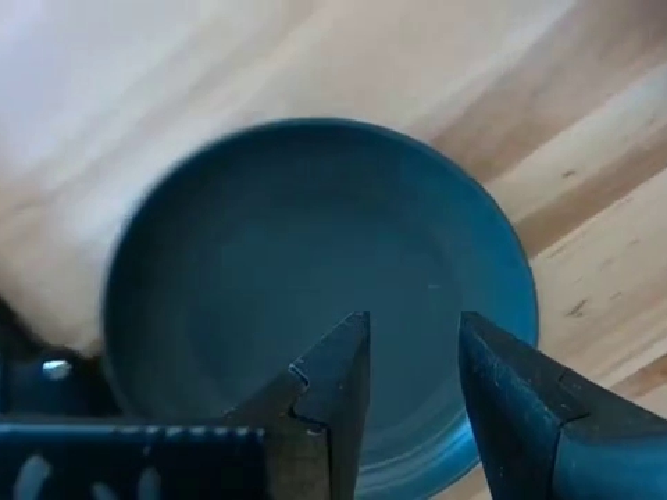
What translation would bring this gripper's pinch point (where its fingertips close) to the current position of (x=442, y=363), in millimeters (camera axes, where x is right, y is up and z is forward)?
(35, -38, 119)

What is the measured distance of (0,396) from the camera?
219 mm

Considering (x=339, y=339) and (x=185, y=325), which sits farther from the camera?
(x=185, y=325)

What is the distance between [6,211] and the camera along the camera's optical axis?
0.753 ft

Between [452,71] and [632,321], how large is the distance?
15.9cm

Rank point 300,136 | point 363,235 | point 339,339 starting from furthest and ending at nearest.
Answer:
point 363,235
point 300,136
point 339,339

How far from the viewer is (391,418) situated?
0.235 m

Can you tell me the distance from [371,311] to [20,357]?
17.1cm

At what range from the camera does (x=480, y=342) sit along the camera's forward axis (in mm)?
84

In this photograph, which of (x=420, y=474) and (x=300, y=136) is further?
(x=420, y=474)

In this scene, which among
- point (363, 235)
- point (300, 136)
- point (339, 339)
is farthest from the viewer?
point (363, 235)

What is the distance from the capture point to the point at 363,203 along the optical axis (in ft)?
0.682

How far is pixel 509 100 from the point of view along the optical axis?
20.0 centimetres

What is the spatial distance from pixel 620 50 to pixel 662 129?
0.043m

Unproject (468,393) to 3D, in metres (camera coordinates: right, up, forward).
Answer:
(0.029, -0.030, 0.092)

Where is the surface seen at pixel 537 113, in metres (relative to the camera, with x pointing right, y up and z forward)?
(0.095, 0.064, 0.201)

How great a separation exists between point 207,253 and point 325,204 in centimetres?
5.9

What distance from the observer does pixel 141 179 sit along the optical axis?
0.222 meters

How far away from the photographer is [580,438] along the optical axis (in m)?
0.052

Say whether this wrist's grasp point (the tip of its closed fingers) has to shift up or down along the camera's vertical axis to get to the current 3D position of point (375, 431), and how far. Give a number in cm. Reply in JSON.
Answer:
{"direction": "down", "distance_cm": 7.6}

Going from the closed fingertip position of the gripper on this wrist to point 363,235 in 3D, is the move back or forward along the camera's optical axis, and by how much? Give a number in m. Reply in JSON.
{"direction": "forward", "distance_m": 0.106}

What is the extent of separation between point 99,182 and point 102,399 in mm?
104

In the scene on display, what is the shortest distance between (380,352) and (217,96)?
0.144 metres

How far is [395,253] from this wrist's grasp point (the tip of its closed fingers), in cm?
10.9

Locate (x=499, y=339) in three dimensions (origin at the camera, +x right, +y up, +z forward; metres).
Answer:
(0.032, -0.017, 0.084)

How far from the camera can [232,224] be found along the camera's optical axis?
21.1 cm

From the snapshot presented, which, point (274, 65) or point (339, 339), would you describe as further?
point (274, 65)
